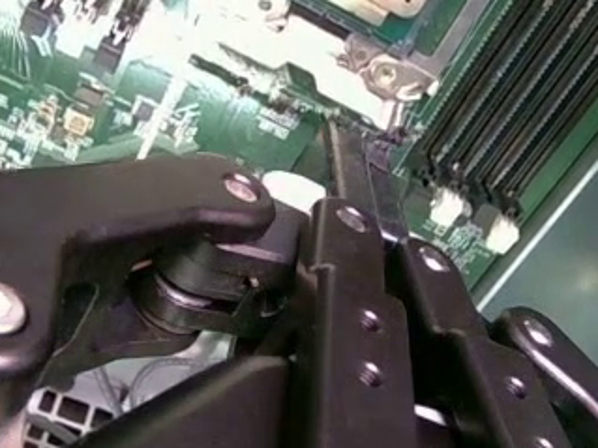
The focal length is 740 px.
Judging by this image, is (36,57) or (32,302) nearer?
(32,302)

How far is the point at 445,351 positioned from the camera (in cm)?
10.3

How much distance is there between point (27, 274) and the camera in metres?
0.076

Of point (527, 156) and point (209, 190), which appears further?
point (527, 156)

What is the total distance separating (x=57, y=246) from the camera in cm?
8.2

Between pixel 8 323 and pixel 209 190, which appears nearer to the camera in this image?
pixel 8 323

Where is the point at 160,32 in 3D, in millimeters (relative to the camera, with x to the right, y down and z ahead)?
(-39, -54, 207)

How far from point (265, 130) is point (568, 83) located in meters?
0.090

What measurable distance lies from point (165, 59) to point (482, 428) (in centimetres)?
15.4

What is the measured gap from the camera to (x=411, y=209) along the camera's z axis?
0.779 ft

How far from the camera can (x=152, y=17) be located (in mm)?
204

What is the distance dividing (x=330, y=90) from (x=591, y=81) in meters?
0.077

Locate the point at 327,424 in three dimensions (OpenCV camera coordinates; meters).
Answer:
(0.003, 0.020, 0.073)

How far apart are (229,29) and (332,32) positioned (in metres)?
0.028

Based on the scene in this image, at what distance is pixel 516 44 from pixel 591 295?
0.073 m

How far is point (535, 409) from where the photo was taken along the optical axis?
0.093m

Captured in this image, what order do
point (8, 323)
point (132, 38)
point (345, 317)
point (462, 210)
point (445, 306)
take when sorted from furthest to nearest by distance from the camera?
1. point (462, 210)
2. point (132, 38)
3. point (445, 306)
4. point (345, 317)
5. point (8, 323)

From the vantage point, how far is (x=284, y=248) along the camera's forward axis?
0.116 metres

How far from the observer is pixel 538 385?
0.327 ft

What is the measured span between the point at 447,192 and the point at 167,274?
0.126 meters

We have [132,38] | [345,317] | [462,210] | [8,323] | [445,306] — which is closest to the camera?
[8,323]

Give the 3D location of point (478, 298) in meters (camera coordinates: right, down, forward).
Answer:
(0.061, 0.025, 0.251)

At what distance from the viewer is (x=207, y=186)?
11.0cm
